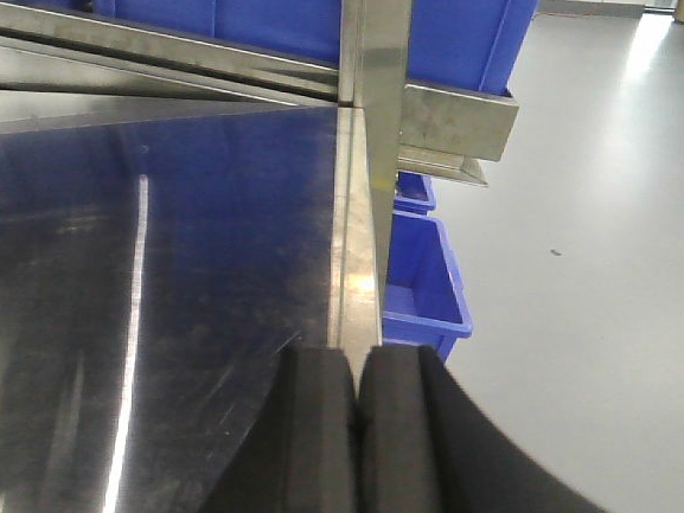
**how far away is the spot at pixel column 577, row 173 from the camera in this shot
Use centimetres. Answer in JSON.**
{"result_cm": 238.2}

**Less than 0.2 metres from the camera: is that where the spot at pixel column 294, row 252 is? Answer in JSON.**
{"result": false}

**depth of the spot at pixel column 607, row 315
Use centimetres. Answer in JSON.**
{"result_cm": 154.4}

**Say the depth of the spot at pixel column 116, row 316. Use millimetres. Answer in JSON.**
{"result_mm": 312}

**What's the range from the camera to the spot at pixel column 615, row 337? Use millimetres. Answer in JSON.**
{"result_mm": 1477}

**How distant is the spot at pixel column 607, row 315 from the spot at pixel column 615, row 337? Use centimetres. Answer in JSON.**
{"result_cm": 8.2}

